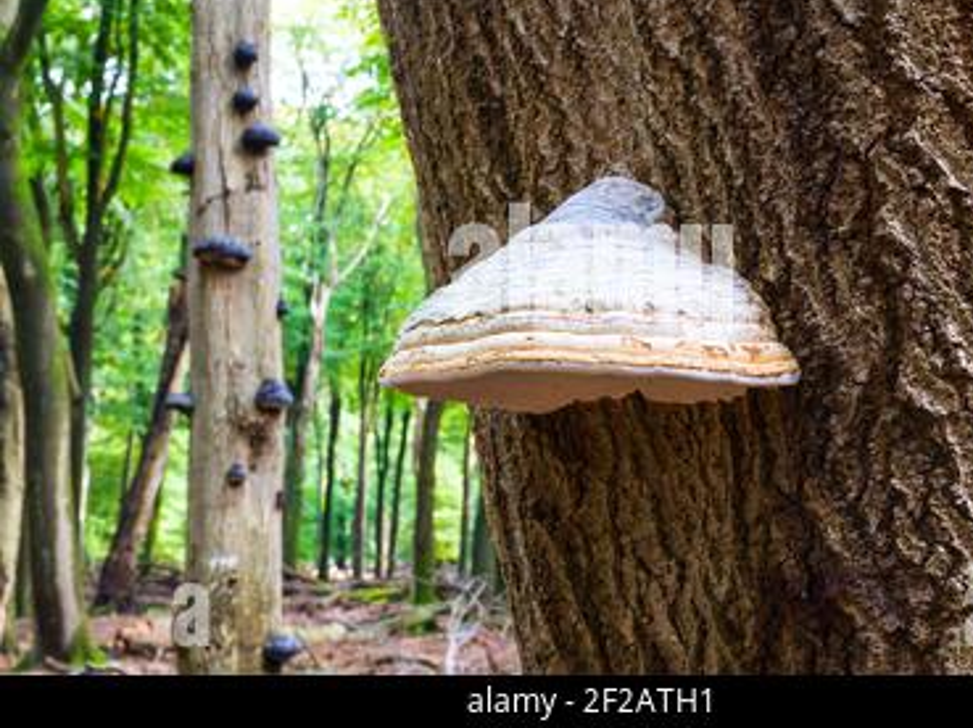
Estimate how far from the lens the banded fungus cap at pixel (591,315) is. (Unit: centimetres)
roughly 96 cm

